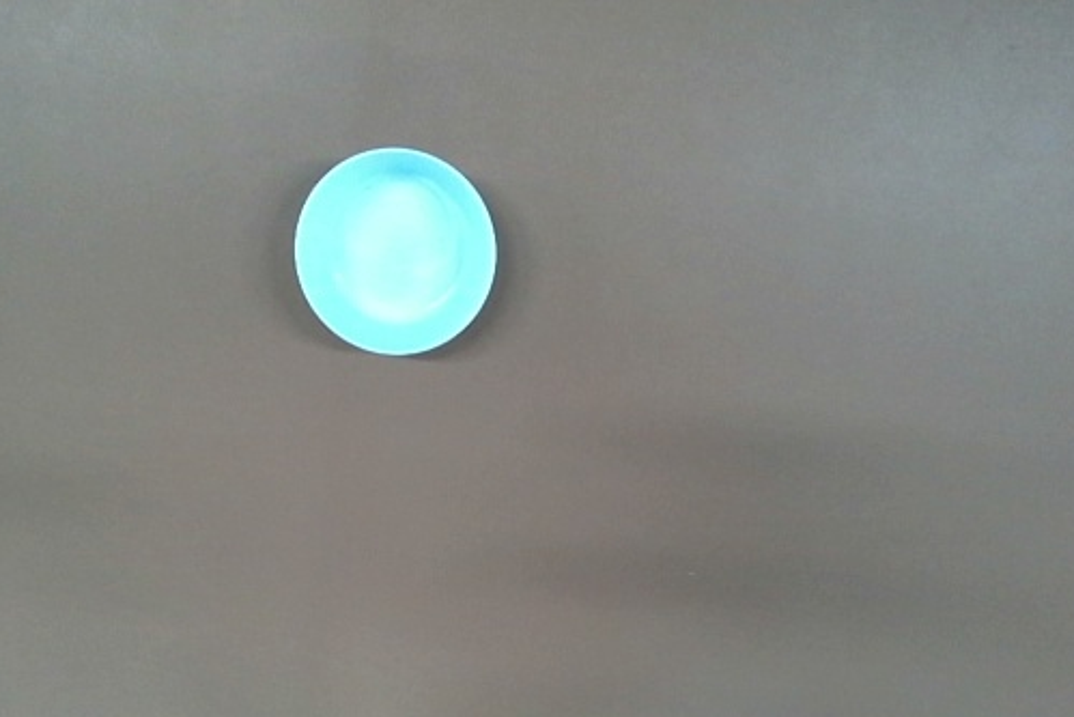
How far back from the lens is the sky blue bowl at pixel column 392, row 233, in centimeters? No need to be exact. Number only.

53

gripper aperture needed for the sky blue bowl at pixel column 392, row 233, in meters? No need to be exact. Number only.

0.12

